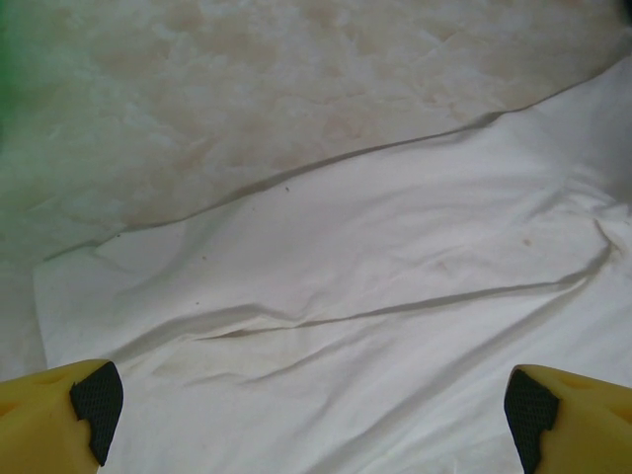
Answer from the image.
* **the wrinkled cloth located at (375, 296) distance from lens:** 0.310 m
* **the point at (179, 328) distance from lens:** 0.288 m
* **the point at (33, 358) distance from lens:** 0.272 m
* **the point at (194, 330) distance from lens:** 0.288 m
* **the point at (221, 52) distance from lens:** 0.361 m
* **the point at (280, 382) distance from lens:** 0.284 m
